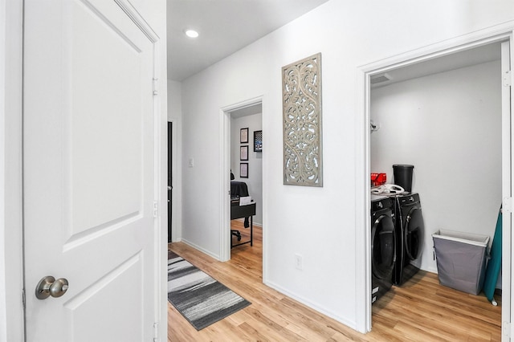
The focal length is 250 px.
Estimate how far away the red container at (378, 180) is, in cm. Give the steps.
Endpoints: (370, 179), (386, 179)
Real size: about 20.4 cm
Apparent size = 386 - 370 = 16 px
Depth = focal length * real size / apparent size = 250 * 20.4 / 16 = 318.8 cm
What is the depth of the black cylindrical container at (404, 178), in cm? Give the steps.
Endpoints: (405, 164), (405, 191)
Real size: about 33.4 cm
Apparent size = 191 - 164 = 27 px
Depth = focal length * real size / apparent size = 250 * 33.4 / 27 = 309.3 cm
